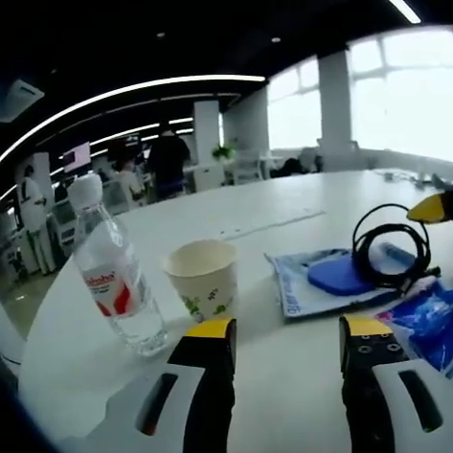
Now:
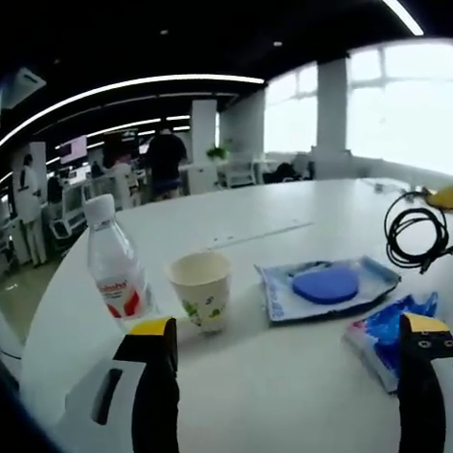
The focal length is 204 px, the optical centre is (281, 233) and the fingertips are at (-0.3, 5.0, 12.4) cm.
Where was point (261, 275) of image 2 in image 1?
[273, 264]
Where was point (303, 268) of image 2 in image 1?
[318, 257]
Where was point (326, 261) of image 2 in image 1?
[342, 249]
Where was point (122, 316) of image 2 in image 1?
[112, 314]
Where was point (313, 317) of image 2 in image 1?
[334, 310]
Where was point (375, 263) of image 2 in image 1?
[397, 249]
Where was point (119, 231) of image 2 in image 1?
[107, 217]
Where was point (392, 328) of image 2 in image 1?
[423, 318]
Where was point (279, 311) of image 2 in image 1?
[294, 306]
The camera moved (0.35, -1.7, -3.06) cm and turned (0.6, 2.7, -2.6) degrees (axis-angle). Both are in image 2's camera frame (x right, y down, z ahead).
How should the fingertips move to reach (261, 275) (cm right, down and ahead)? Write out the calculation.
In image 1: (273, 264)
Lens distortion: small
With the camera's turn undone = (273, 264) rotated by (-0.6, -2.7, 2.6) degrees = (262, 266)
Disparity in y = 266 − 275 = -9 px, too small to triangulate
Depth ≈ 28.4 cm
Right of the camera ≈ -2.8 cm
Down from the camera ≈ 6.0 cm
Offset = (right, down, depth) − fingertips = (-2.8, 6.0, 28.4) − (-0.3, 5.0, 12.4) = (-2.5, 1.0, 16.0) cm
Is that point where the fingertips would close? no
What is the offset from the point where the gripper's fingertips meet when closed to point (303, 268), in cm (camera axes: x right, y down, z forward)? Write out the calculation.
In image 1: (318, 257)
Lens distortion: small
With the camera's turn undone = (318, 257) rotated by (-0.6, -2.7, 2.6) degrees = (307, 260)
Disparity in y = 260 − 268 = -8 px, too small to triangulate
Depth ≈ 33.5 cm
Right of the camera ≈ 3.6 cm
Down from the camera ≈ 5.9 cm
Offset = (right, down, depth) − fingertips = (3.6, 5.9, 33.5) − (-0.3, 5.0, 12.4) = (3.9, 0.9, 21.1) cm
Is that point where the fingertips would close? no
